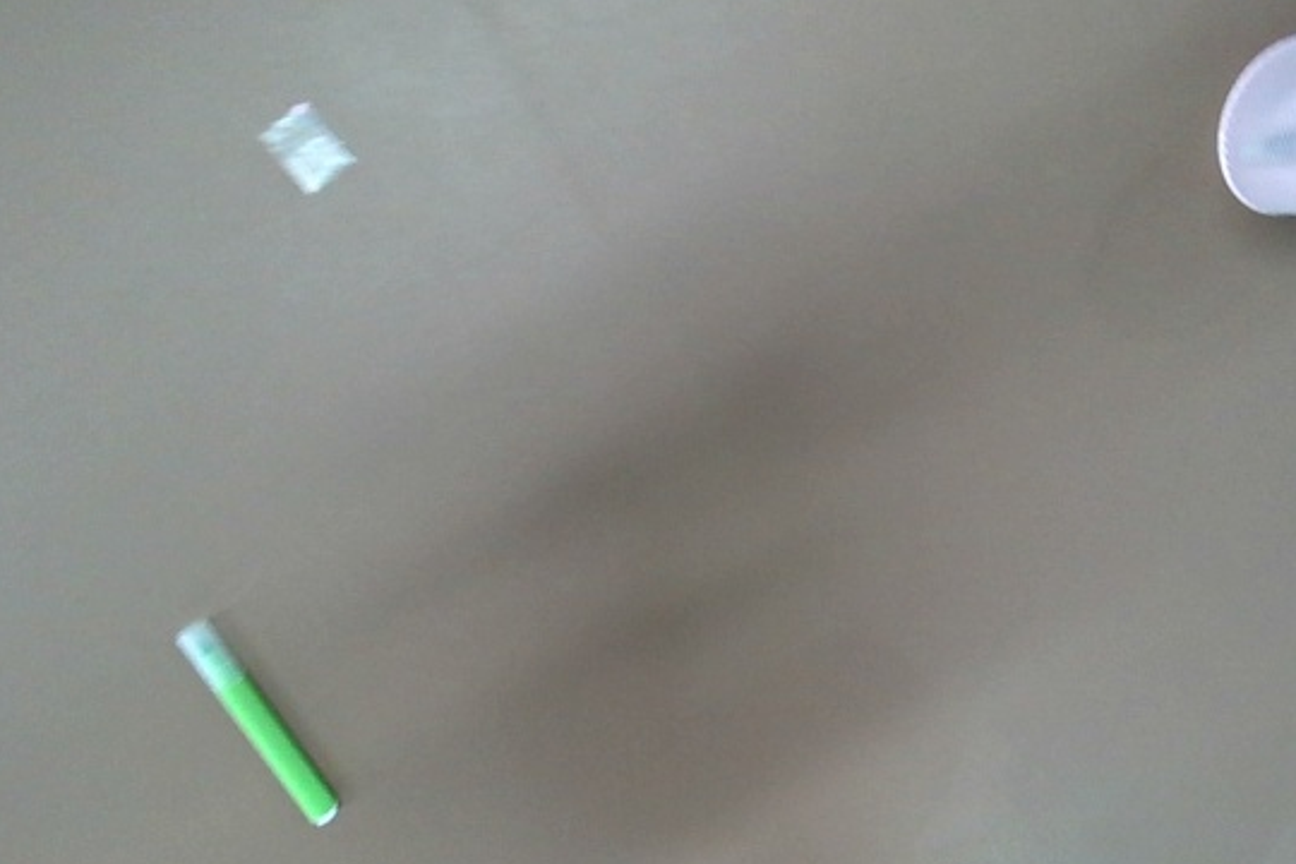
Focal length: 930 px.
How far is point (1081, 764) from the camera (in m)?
0.592
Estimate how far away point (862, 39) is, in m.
0.422
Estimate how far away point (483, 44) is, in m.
0.400
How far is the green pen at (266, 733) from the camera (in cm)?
51.0
